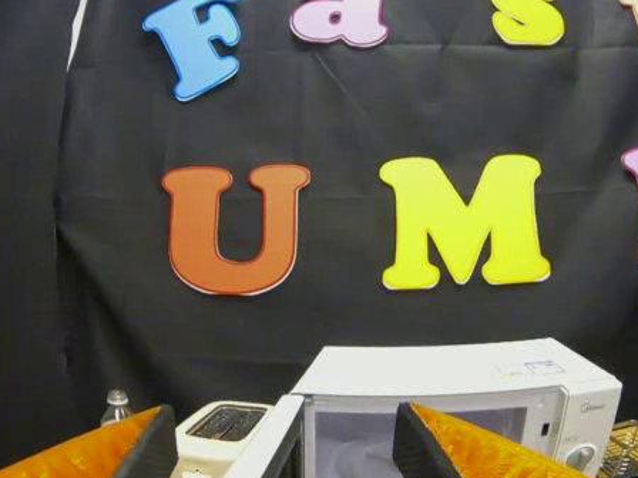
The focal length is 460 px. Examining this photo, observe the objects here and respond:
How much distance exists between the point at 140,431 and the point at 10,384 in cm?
84.5

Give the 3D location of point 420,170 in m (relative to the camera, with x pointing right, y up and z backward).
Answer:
(0.197, 0.149, -0.852)

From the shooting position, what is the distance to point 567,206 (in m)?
0.799

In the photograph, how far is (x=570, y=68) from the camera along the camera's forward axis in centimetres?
82.8

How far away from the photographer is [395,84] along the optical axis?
0.879 meters

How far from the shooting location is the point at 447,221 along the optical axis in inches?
32.80

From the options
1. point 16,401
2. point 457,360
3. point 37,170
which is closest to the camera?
point 457,360

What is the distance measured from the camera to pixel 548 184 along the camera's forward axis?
32.01 inches

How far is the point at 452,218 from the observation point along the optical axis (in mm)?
833

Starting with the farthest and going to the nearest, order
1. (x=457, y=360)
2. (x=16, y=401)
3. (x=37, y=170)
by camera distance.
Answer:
(x=37, y=170) > (x=16, y=401) > (x=457, y=360)

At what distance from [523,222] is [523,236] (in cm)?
3.1

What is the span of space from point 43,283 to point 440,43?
1.019 meters

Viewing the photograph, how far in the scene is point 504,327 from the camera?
796 mm

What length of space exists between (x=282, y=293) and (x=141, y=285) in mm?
287

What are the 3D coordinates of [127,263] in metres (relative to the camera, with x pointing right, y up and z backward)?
(-0.386, -0.061, -0.864)

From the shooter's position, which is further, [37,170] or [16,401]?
[37,170]

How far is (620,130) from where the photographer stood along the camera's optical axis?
786 mm

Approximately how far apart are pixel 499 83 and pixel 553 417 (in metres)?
0.735

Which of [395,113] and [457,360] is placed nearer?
[457,360]

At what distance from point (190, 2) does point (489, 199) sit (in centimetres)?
85.5

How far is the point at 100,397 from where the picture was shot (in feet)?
2.838

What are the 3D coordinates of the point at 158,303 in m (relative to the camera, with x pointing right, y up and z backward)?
(-0.317, -0.150, -0.860)

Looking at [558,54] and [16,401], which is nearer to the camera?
[16,401]
